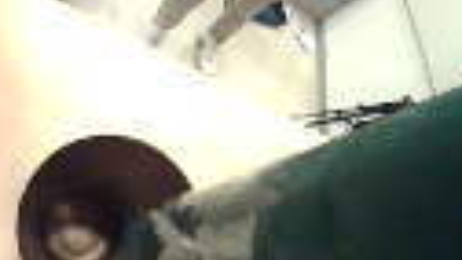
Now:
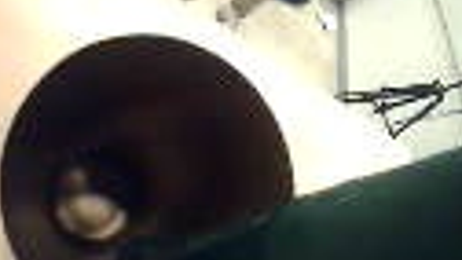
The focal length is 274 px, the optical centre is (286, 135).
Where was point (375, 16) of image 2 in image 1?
[352, 35]
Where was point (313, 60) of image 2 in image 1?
[292, 79]
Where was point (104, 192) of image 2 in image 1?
[87, 222]
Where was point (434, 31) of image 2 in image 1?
[409, 48]
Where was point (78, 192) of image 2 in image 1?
[66, 223]
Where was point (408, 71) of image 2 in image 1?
[382, 93]
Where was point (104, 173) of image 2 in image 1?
[87, 205]
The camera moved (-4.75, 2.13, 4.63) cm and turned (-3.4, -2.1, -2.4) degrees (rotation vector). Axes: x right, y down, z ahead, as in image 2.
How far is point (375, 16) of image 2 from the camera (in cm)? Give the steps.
Match in image 1: (352, 35)
Lens distortion: too large to triangulate
Estimated depth: about 187.7 cm
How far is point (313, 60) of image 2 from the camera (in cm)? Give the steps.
Match in image 1: (292, 79)
Lens distortion: small
With the camera's turn undone = (292, 79) rotated by (3.4, 2.1, 2.4) degrees = (305, 62)
Shift in x = 305 - 313 = -8 px, too small to triangulate
Estimated depth: about 180.4 cm
